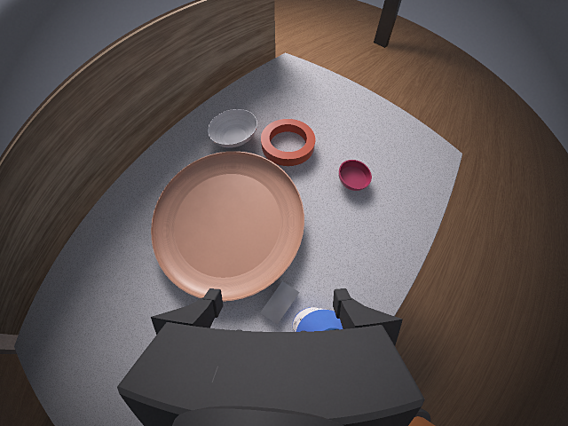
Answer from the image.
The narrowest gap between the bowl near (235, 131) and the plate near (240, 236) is 0.010 metres.
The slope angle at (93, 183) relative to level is 90°.
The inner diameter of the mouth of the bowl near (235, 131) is 0.103 metres.
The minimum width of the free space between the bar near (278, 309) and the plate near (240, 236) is 0.012 metres.
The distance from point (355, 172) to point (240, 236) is 0.252 metres.
